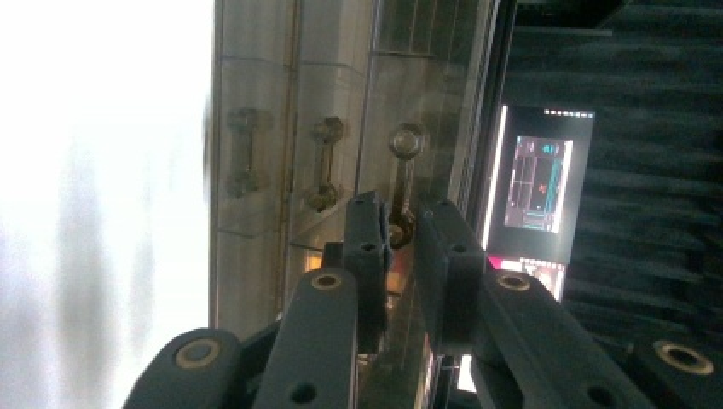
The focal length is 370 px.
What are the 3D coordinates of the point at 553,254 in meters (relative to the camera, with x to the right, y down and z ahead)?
(0.835, 0.221, 1.604)

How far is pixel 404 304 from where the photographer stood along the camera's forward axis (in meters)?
0.119

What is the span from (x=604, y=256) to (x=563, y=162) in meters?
0.692

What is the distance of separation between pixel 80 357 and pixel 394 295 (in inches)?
3.88

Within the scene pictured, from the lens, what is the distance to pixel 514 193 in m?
1.561

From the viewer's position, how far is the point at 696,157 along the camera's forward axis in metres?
1.723

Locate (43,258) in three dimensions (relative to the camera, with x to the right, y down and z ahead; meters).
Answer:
(-0.085, 0.014, 0.098)

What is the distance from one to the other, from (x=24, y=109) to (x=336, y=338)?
94 millimetres

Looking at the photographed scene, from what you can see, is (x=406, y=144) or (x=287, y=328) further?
(x=406, y=144)

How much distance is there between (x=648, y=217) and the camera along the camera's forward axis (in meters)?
1.802

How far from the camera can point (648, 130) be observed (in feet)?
5.674

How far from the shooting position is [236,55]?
0.144 m

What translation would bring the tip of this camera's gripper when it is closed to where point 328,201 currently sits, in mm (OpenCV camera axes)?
(-21, -7, 30)

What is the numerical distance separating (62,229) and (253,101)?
76mm

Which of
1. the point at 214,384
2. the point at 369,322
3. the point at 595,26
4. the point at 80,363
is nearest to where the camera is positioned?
the point at 214,384

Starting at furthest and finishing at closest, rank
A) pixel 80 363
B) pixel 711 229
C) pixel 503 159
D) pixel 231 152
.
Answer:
pixel 711 229 → pixel 503 159 → pixel 231 152 → pixel 80 363

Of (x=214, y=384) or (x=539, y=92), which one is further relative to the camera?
(x=539, y=92)

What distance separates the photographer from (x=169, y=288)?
0.145m

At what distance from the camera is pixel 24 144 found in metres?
0.089

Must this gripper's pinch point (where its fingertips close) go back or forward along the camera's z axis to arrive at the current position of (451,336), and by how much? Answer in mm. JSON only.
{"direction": "back", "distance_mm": 34}

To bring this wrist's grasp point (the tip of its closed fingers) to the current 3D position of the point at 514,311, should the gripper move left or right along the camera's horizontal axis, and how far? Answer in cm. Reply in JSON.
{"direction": "right", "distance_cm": 1.7}

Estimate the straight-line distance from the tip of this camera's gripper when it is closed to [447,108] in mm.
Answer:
42

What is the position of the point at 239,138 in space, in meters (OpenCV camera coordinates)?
(-0.049, -0.026, 0.150)

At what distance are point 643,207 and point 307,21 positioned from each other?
2.175 metres

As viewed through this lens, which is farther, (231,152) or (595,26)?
(595,26)

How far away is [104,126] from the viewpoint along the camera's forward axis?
0.356ft

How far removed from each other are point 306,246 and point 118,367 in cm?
7.7
